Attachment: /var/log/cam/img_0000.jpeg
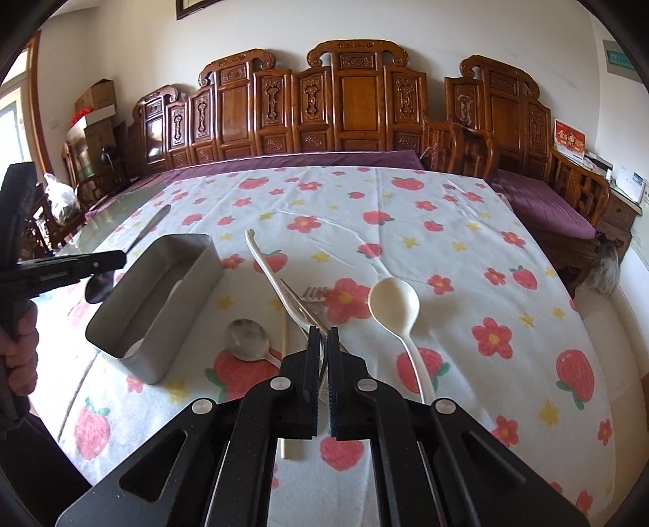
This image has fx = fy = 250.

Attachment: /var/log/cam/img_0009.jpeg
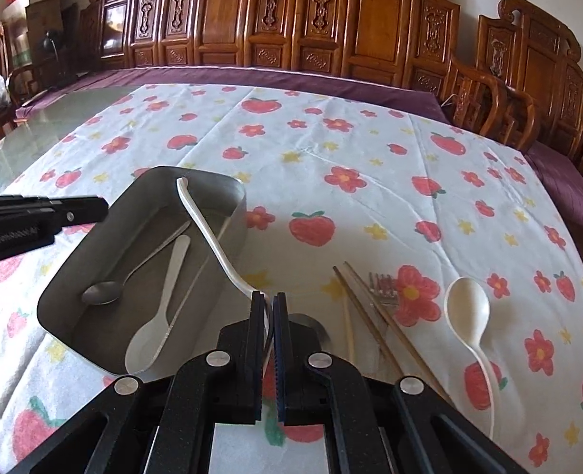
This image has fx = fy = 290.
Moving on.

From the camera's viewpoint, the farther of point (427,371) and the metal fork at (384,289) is the metal fork at (384,289).
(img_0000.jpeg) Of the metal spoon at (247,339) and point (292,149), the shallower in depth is the metal spoon at (247,339).
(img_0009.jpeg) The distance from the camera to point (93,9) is 106.1 cm.
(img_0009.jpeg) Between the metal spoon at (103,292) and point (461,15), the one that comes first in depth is the metal spoon at (103,292).
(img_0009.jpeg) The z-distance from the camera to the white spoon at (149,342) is 20.1 cm.
